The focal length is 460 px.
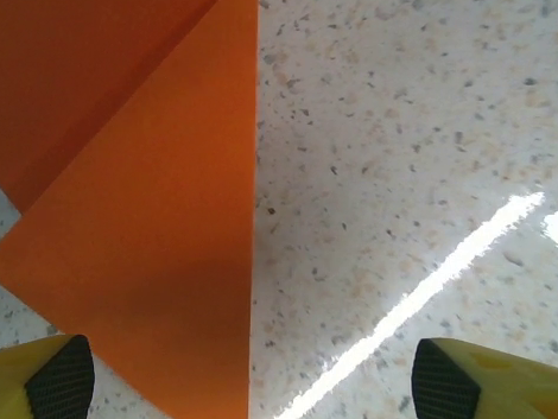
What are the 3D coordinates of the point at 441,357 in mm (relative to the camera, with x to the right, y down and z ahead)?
(28, 26, 84)

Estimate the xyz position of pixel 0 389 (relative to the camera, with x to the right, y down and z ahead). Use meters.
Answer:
(-0.041, 0.027, 0.066)

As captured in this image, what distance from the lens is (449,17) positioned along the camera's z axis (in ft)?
0.443

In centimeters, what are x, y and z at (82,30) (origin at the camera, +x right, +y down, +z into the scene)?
(-5.6, -5.1, 12.6)

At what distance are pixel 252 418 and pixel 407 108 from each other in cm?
10.5

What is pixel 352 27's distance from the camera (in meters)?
0.134

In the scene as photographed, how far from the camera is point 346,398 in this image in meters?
0.146

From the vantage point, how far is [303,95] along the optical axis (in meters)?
0.135

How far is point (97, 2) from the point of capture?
12.5cm

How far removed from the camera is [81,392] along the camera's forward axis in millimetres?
88

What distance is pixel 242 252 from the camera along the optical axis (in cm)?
13.6

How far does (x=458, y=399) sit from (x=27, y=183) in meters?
0.124

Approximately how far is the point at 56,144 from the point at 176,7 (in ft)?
0.173

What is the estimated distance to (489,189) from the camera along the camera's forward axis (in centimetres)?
14.1

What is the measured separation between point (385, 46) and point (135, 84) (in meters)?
0.073

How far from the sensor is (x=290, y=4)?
0.434 feet

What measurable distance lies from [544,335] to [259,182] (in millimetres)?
98

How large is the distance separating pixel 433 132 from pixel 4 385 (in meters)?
0.123
